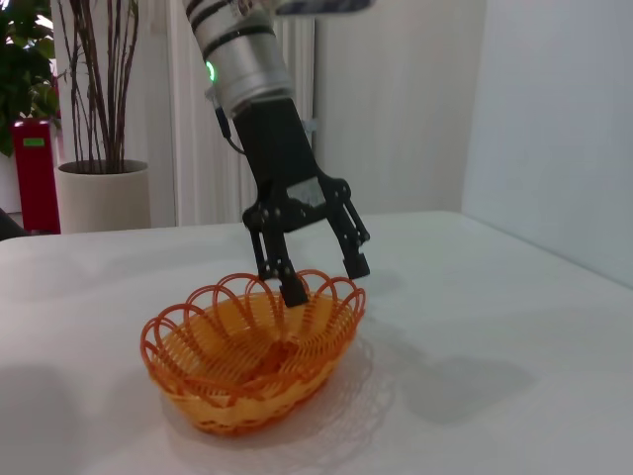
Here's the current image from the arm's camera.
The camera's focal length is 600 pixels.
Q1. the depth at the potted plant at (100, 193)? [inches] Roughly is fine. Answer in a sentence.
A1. Measured from the camera, the potted plant at (100, 193) is 71in away.

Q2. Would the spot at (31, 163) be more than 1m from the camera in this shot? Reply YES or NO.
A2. YES

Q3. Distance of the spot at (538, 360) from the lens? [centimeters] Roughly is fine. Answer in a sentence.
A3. The range from the camera to the spot at (538, 360) is 42cm.

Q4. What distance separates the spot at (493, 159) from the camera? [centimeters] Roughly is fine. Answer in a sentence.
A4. The depth of the spot at (493, 159) is 75cm.

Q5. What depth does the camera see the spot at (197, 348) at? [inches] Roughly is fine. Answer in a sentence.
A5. Relative to the camera, the spot at (197, 348) sits at a depth of 15in.

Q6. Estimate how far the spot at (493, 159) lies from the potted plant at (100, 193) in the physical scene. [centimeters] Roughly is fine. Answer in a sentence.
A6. Measured point to point, the potted plant at (100, 193) and the spot at (493, 159) are 137cm apart.

